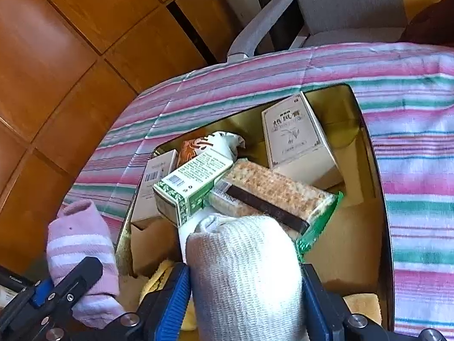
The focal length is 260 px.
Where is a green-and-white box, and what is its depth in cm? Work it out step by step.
Location: (180, 192)
Endpoints: (159, 212), (224, 156)
Apparent size = √((224 − 159)² + (212 − 156)²) = 86 px
Physical size ≈ 7.4 cm
Distance from the camera = focal length × physical size ÷ apparent size = 260 × 7.4 ÷ 86 = 22.4 cm
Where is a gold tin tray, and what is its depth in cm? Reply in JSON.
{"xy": [335, 107], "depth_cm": 26.0}
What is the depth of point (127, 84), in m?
0.777
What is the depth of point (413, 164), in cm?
20.4
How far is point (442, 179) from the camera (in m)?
0.182
